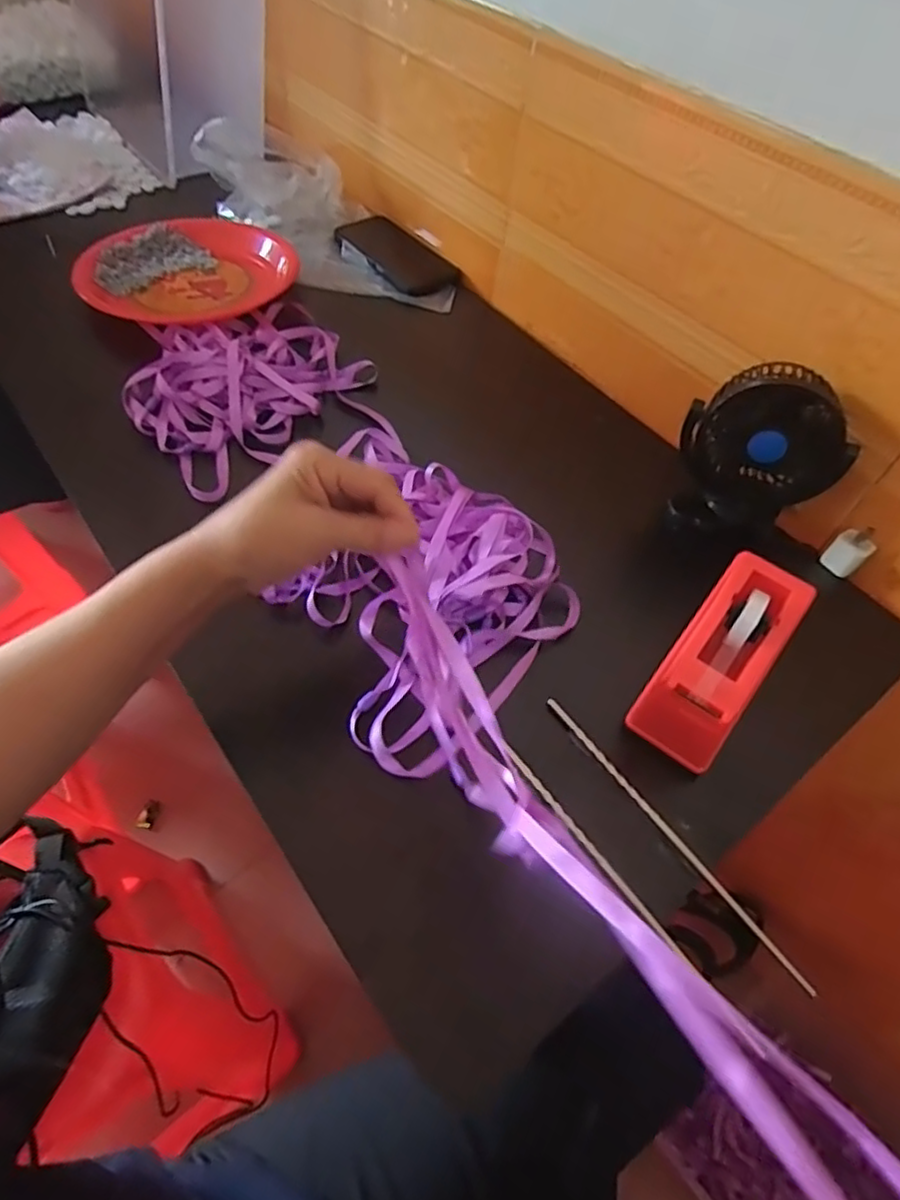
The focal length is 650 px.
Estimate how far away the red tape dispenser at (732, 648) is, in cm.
45.4
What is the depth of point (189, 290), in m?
0.71
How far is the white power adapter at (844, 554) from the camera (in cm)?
55.7
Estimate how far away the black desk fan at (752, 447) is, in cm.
53.3
